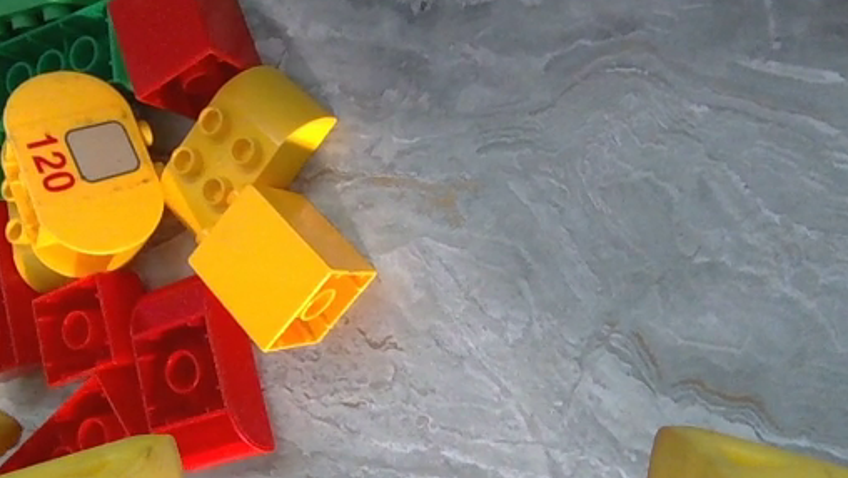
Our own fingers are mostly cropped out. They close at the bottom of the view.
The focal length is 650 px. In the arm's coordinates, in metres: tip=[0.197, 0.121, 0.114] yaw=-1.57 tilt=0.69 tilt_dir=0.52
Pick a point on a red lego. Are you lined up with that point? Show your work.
Red lego: pixel (182, 32)
Going straight down, the gripper lands at: (549, 386)
Error right in the image ≈ -0.102 m
Error up in the image ≈ 0.109 m
Image right, in the arm's axes = (cos(yaw), sin(yaw)) = (cos(-1.57), sin(-1.57)) = (0.001, -1.000)
Image up, in the arm's axes = (-sin(yaw), cos(yaw)) = (1.000, 0.001)
Move = error right × image right + error up × image up = -0.102 × (0.001, -1.000) + 0.109 × (1.000, 0.001) = (0.109, 0.102) m
Target = tip + move = (0.197, 0.121) + (0.109, 0.102) = (0.306, 0.223) m
Distance to move = √(0.109² + 0.102²) = 0.149 m
Lined up (within 0.02 m)? 0.149 ≥ 0.02, so no
